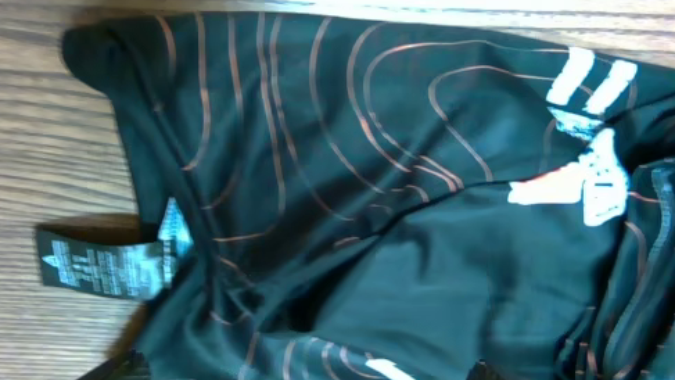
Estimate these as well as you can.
Input: How far away along the pointing direction is the garment at (449, 187) from the gripper fingertips, in cm?
Output: 9.3 centimeters
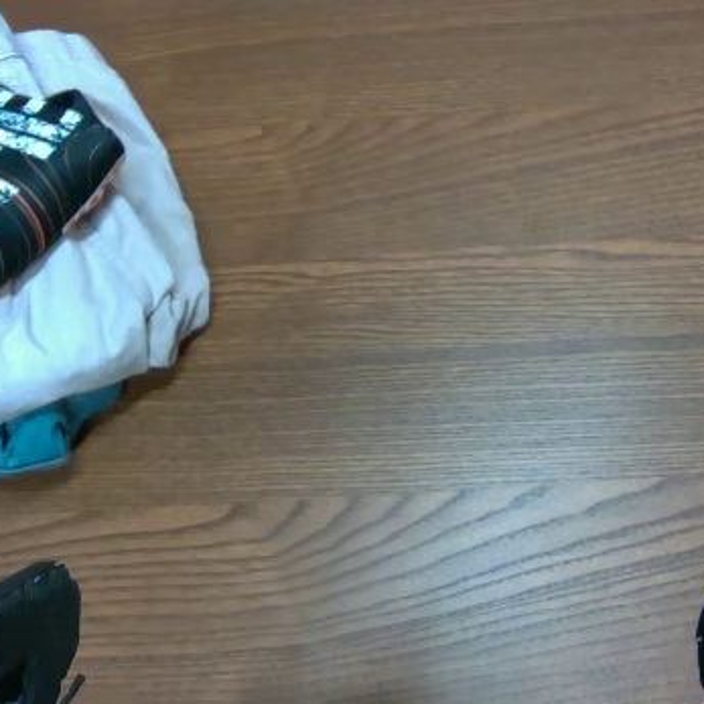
Input: How far away along the pointing direction is the garment at (47, 345) from the gripper fingertips, in cm?
Output: 24.2 centimeters
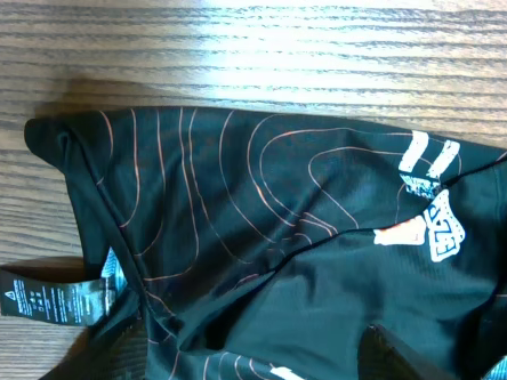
Input: How far away along the pointing direction is the garment at (243, 204) from the gripper fingertips, in cm?
Output: 7.8 centimeters
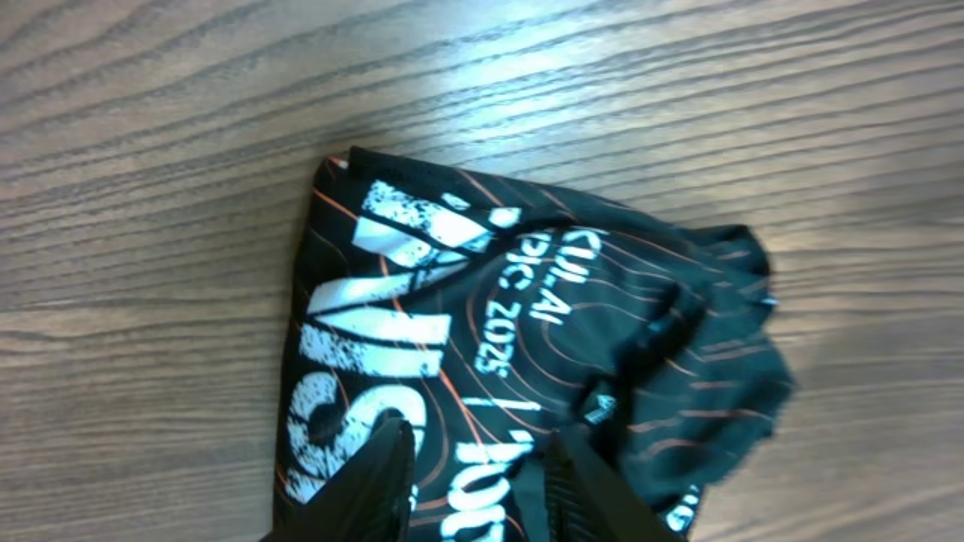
Input: How far away along the pointing direction is the garment at (514, 310) from the gripper fingertips, in cm?
Output: 8.8 centimeters
